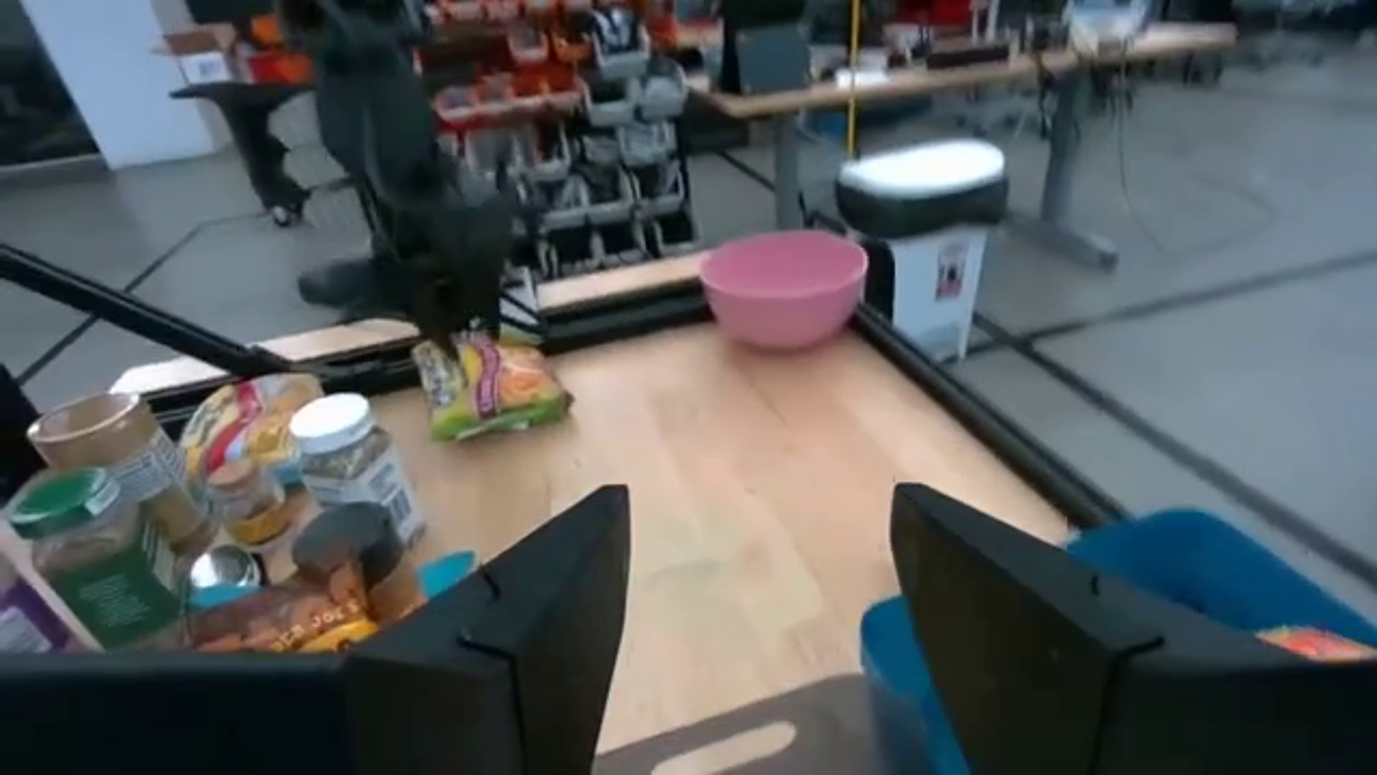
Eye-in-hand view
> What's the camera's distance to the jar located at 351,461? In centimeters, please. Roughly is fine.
41 centimetres
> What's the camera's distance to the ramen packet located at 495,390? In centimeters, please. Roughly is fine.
55 centimetres
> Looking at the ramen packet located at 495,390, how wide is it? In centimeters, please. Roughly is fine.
10 centimetres
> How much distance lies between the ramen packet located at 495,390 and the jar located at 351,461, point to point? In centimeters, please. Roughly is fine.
16 centimetres
